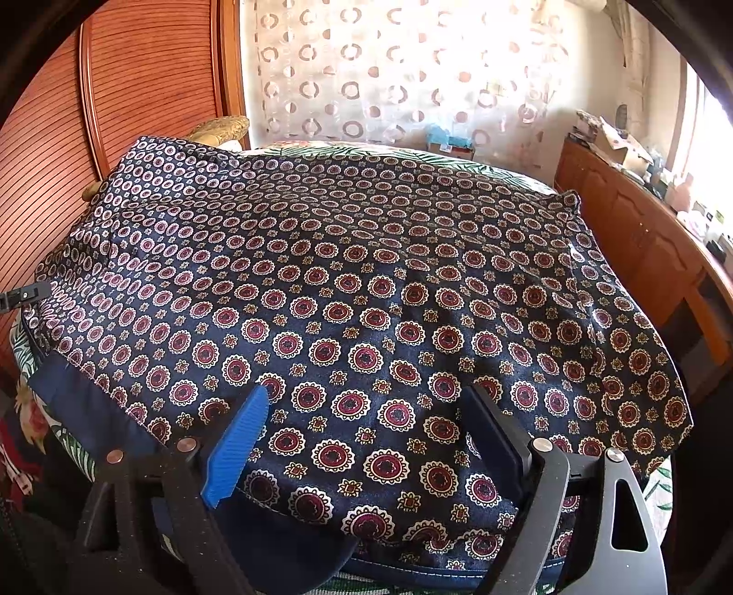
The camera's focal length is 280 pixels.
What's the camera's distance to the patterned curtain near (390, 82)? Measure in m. 1.41 m.
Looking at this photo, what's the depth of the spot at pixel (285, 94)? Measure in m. 1.57 m.
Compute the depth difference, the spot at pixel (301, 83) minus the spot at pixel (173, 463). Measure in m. 1.43 m.
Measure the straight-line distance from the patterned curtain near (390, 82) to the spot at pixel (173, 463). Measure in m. 2.05 m.
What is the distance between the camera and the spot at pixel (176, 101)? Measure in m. 0.67 m.
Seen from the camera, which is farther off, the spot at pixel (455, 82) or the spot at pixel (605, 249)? The spot at pixel (455, 82).
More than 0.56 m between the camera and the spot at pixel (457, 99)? Yes.
